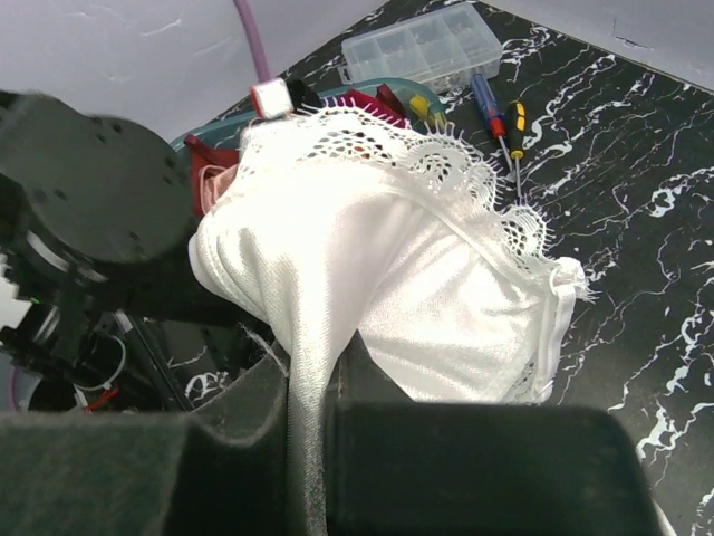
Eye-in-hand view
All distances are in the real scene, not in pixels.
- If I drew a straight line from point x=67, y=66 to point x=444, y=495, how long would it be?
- 73.7 centimeters
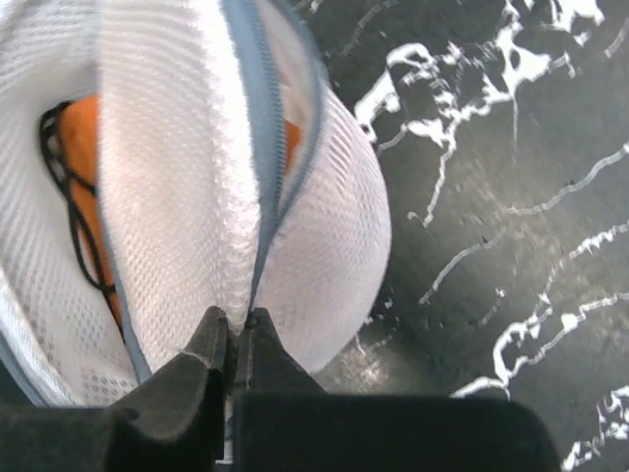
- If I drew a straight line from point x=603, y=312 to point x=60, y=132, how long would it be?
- 25.1 centimeters
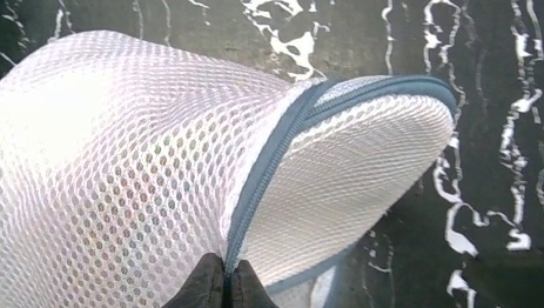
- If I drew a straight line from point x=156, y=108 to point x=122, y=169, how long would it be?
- 2.6 centimeters
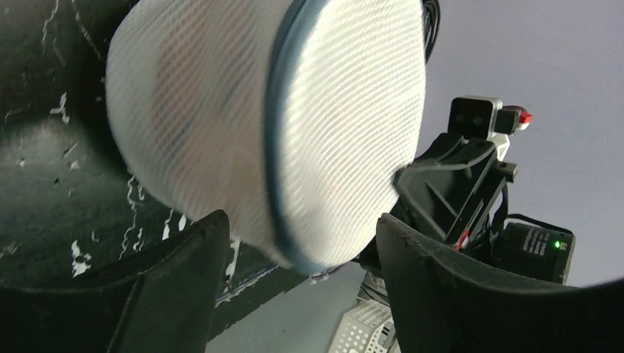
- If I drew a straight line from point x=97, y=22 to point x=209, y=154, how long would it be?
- 11.3 centimeters
